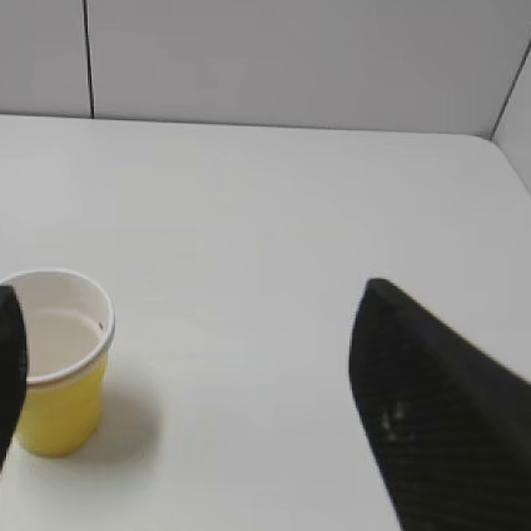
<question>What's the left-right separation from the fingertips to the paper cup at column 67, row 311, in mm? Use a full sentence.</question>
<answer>The arm's lateral step to align the jaws with the paper cup at column 67, row 311 is 64 millimeters left.</answer>
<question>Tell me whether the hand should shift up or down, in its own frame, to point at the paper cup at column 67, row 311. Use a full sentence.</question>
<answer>In gripper coordinates, pointing straight at the paper cup at column 67, row 311 requires the gripper to move down.</answer>
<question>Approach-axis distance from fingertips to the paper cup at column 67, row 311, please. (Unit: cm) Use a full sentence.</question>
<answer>Only counting the approach direction, the paper cup at column 67, row 311 is forward of the fingertip plane by 17.7 centimeters.</answer>
